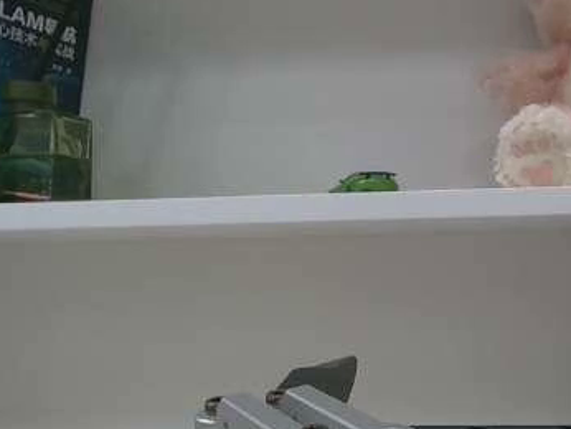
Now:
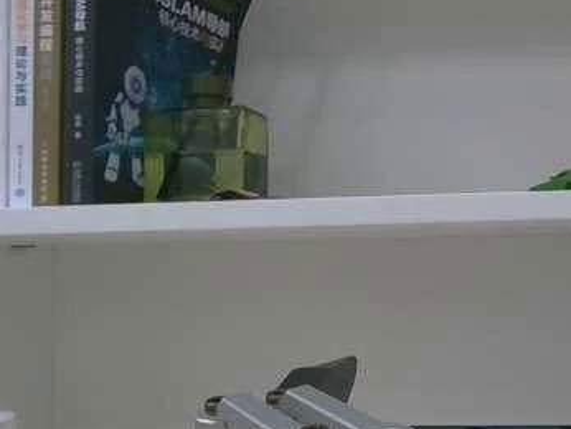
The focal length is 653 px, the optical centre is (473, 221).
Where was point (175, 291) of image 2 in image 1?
[25, 289]
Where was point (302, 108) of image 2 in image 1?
[149, 111]
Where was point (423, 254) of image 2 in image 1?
[262, 254]
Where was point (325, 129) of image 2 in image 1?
[171, 132]
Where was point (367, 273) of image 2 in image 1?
[208, 272]
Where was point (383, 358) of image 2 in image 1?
[223, 355]
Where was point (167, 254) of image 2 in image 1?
[17, 254]
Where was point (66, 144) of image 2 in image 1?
out of view
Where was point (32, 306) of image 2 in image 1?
out of view
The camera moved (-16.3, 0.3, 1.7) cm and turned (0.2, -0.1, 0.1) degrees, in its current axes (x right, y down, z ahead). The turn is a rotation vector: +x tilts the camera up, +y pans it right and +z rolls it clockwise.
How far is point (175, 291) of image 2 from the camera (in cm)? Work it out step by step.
Same point in image 1: (25, 289)
Lens distortion: small
Without the rotation = (25, 289) rotated by (-0.2, 0.1, -0.1) degrees = (27, 292)
Parallax in x = 27 − 175 = -148 px
Pixels from centre = 27 − 473 = -446 px
Depth = (focal length × move right − pixels from centre × move ahead) / parallax = (653 × (-16.3) − (-446) × 1.7) / (-148) = (-10643.9 − (-758.2)) / (-148) = -9885.7 / (-148) = 66.8 cm
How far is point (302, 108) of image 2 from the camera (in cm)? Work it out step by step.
Same point in image 1: (149, 111)
Lens distortion: small
Without the rotation = (149, 111) rotated by (-0.2, 0.1, -0.1) degrees = (150, 114)
Parallax in x = 150 − 302 = -152 px
Pixels from centre = 150 − 473 = -323 px
Depth = (focal length × move right − pixels from centre × move ahead) / parallax = (653 × (-16.3) − (-323) × 1.7) / (-152) = (-10643.9 − (-549.1)) / (-152) = -10094.8 / (-152) = 66.4 cm
